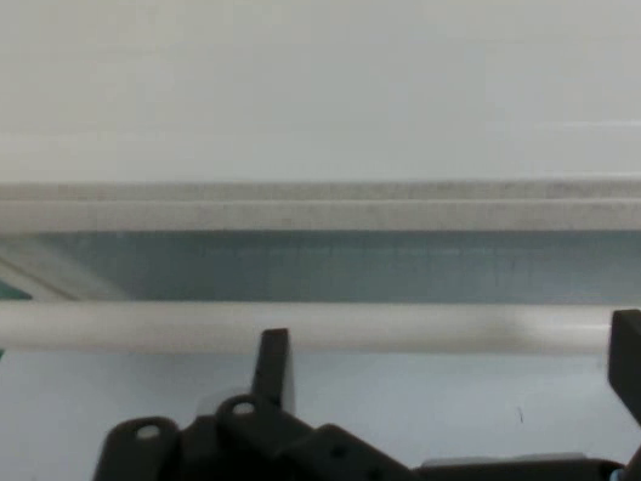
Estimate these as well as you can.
Is point (319, 338) at less than 0.19m from the camera? Answer: No
How much deeper does point (44, 397) sit in the image than point (538, 182)? [metres] Answer: ~0.333m
How far away does point (313, 187) sit from the point where this was shot? [metres] Answer: ~0.258m
Length of the straight line joining point (313, 187) and point (334, 198)? [metres] Answer: ~0.010m
Point (146, 428) or point (334, 198): which one is nearer the camera? Answer: Point (146, 428)
Point (54, 186) is how far from the camera? [metres] Answer: ~0.268m
Judging from the image, how far is point (44, 397) from point (146, 428)? [metres] Answer: ~0.493m
